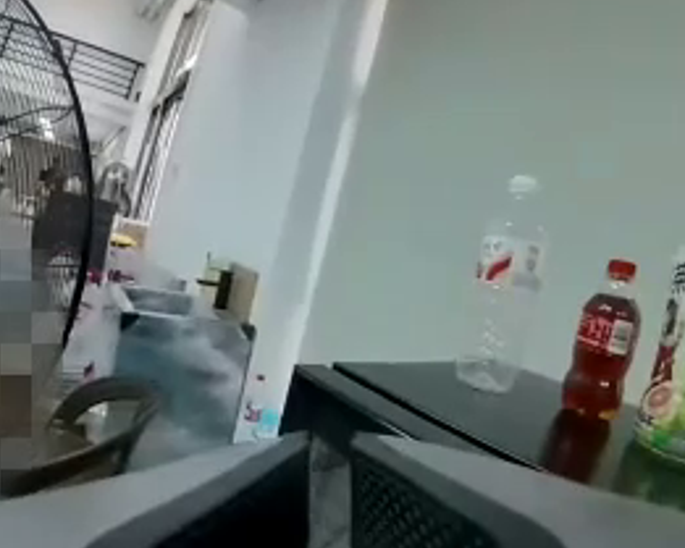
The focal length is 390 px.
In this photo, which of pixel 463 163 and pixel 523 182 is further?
pixel 463 163

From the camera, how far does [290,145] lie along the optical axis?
5.320ft

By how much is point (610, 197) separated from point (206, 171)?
225.8 centimetres

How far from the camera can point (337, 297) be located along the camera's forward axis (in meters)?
1.592

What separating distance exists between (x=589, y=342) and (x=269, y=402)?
1473 mm

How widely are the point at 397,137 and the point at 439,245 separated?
49.0 centimetres

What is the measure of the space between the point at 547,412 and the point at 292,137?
150.2 centimetres

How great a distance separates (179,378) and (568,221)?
4.500ft

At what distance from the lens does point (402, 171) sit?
4.639 ft

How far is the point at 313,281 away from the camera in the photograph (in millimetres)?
1695

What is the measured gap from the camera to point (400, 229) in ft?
4.552

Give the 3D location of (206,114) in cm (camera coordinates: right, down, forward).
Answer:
(-100.3, -117.1, 268.7)

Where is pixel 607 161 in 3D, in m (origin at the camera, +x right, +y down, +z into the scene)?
(0.662, -0.273, 0.864)

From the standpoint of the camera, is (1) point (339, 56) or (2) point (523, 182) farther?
(1) point (339, 56)

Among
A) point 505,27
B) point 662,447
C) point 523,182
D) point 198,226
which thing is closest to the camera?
point 662,447

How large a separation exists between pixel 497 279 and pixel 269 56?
6.762 feet

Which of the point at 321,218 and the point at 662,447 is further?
the point at 321,218

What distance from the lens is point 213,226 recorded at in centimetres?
213.6

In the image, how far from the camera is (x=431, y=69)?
135.6 cm

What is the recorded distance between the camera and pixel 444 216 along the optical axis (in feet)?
4.079

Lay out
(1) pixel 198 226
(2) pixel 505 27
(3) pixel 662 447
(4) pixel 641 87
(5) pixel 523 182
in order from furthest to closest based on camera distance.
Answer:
(1) pixel 198 226 → (2) pixel 505 27 → (4) pixel 641 87 → (5) pixel 523 182 → (3) pixel 662 447

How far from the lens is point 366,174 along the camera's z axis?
1567 millimetres

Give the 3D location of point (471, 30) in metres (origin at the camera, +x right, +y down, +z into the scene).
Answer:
(0.463, -0.862, 1.232)
